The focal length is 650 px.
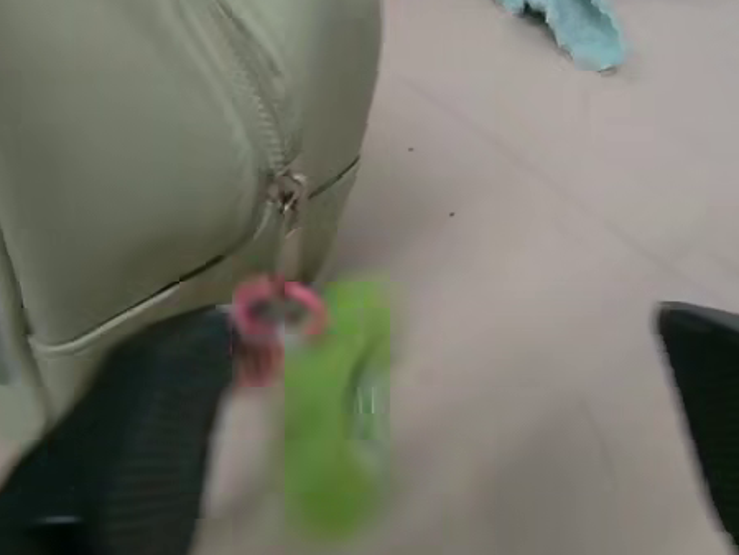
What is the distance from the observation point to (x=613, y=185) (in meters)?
0.34

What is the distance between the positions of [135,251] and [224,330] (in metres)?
0.04

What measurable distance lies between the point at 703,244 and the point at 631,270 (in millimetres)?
54

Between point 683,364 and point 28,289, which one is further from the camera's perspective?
point 28,289

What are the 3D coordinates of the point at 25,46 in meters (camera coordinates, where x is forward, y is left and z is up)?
(0.101, 0.054, 0.036)

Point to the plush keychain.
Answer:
(338,405)

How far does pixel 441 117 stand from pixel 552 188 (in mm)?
68

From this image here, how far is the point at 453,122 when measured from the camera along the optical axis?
1.109ft

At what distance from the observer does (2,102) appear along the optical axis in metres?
0.10

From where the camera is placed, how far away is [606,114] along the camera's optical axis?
1.229 ft

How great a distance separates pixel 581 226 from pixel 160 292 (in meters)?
0.23

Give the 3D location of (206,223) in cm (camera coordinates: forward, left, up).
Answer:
(13.1, 3.2, 1.1)

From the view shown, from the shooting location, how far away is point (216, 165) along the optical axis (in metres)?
0.13

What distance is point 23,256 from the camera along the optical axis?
0.378 feet

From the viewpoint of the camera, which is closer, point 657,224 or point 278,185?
point 278,185

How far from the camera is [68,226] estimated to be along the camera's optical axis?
0.12 meters

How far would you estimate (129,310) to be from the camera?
128 mm

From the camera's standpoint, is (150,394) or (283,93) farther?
(283,93)
